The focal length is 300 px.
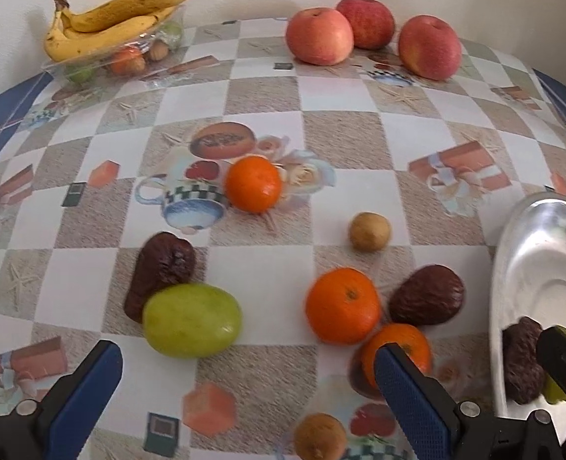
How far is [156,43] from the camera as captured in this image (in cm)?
30.2

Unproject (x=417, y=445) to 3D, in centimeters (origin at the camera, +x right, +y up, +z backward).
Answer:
(4.3, -6.2, -6.7)

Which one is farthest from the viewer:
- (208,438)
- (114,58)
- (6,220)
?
(114,58)

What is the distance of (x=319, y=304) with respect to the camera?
0.147 metres

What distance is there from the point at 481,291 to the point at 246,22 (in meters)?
0.448

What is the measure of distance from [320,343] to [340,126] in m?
0.174

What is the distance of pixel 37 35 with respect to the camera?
33.0 centimetres

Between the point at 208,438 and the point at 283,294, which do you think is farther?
the point at 283,294

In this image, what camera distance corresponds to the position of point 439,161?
0.228 m

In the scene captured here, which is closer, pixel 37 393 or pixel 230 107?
pixel 37 393

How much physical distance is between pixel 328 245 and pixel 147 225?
12.8 cm

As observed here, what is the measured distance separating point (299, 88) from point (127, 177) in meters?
0.180

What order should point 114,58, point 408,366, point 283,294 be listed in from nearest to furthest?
point 408,366 < point 283,294 < point 114,58

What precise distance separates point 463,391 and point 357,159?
183 millimetres

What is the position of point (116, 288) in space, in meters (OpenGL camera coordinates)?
(-0.111, -0.039, -0.180)

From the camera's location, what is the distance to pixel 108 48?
0.270 meters

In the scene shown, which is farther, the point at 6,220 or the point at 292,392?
the point at 6,220

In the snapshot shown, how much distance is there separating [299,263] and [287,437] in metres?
0.104

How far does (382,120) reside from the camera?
248mm

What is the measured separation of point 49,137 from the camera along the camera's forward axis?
0.267m

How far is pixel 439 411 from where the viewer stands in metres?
0.065

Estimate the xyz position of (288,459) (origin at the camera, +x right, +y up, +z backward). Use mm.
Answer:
(7, -121, -129)

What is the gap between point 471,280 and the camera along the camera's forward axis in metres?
0.181
